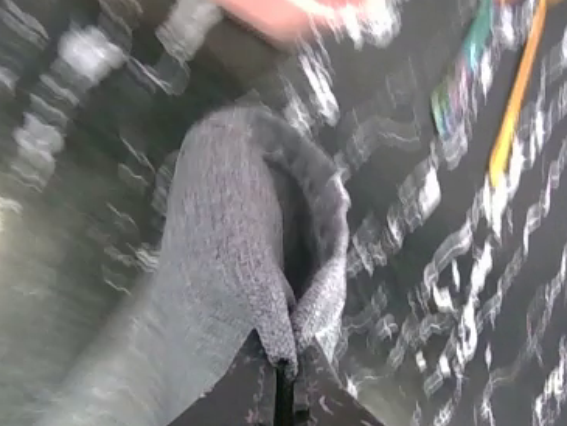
Query: Is the camera closer to the spot at pixel (19, 397) than to the spot at pixel (294, 349)?
Result: no
Query: What depth would a depth sensor at the camera report for the spot at pixel (120, 84), in mm? No need to be exact.
Result: 371 millimetres
Query: Say the depth of the spot at pixel (373, 156). Report lengths in mm. No need to be exact.
Result: 424 millimetres
Query: How far would I have to move to get from the spot at pixel (477, 335) to the spot at pixel (120, 84) in a straight line, in mm? No need to be exact.
Result: 306 millimetres
Query: hey which is further back, the spot at pixel (0, 207) or the spot at pixel (477, 335)
Result: the spot at pixel (477, 335)
